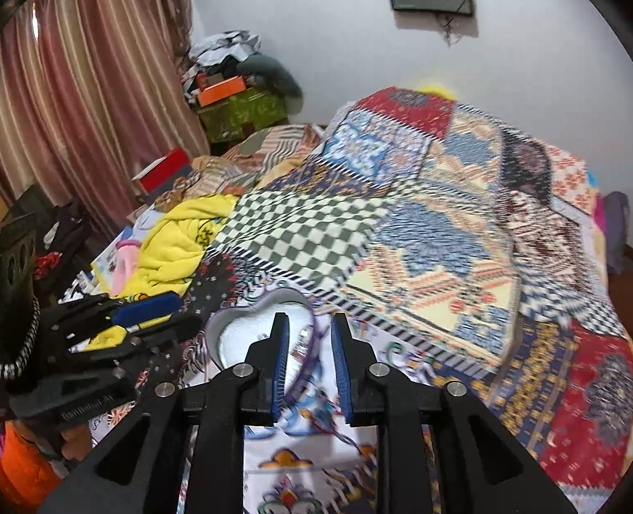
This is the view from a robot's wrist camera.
| sensor-to-spot at pixel (480, 360) distance | 0.17 m |
| distance from camera to the spot at pixel (363, 104) | 0.56 m |
| measured depth of the spot at pixel (180, 165) | 1.04 m |
| viewer distance to the spot at pixel (285, 83) | 1.33 m |
| the spot at pixel (148, 293) camera range | 0.40 m |
| the spot at pixel (290, 253) depth from viewpoint | 0.29 m |
| the spot at pixel (302, 83) depth (from camera) | 1.39 m |
